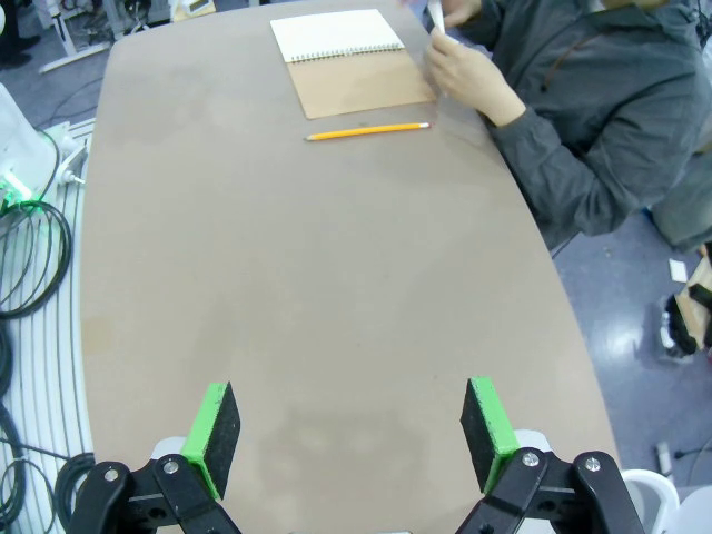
The spot at pixel <632, 480> sits 0.265 m from the camera.
In this image, the depth of the spot at pixel <156, 17> is roughly 1.731 m.
The depth at the spot at pixel <698, 178> is 1.295 m.
